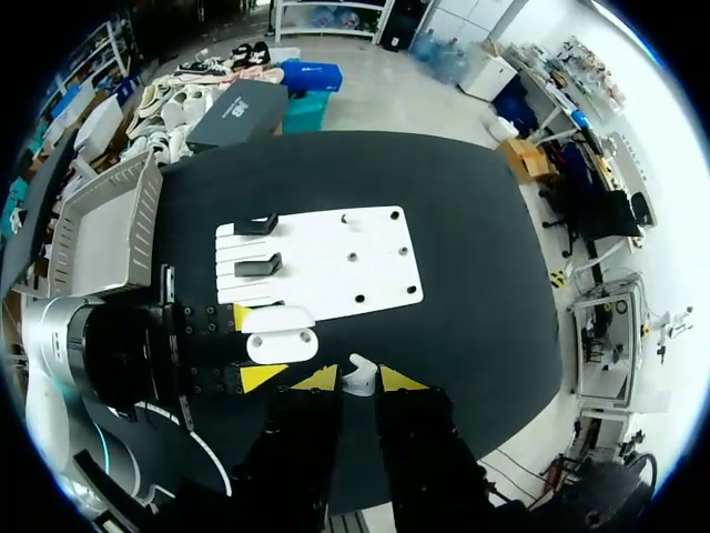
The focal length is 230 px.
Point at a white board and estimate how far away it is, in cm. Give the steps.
Pixel: (322, 278)
Endpoints: (309, 213), (323, 319)
Apparent size = √((323 - 309)² + (319 - 213)²) = 107 px
Physical size ≈ 15.7 cm
Distance = focal length × physical size / apparent size = 230 × 15.7 / 107 = 33.7 cm
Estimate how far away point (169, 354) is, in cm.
12.3
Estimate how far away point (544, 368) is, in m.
0.394
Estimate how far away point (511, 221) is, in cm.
44.2
